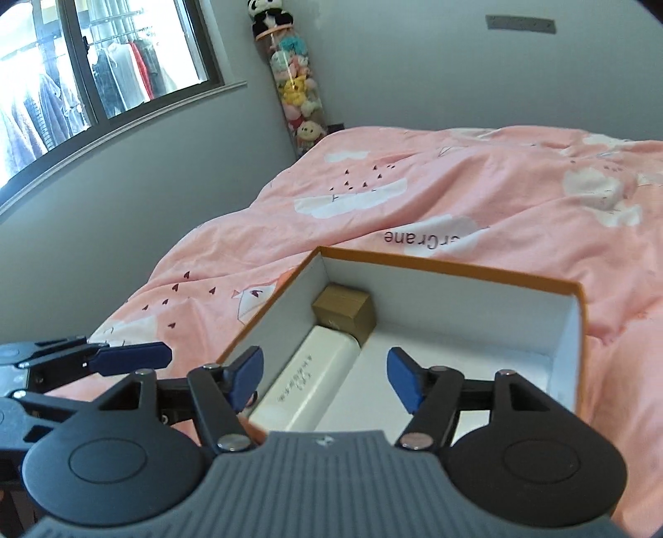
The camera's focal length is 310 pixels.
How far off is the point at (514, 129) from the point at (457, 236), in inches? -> ~24.0 in
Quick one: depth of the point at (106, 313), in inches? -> ~44.6 in
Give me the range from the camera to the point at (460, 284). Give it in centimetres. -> ~28.9 cm
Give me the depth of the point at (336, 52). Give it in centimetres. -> ~148.5 cm
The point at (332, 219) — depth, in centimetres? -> ~51.4 cm
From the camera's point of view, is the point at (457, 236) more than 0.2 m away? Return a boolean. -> true
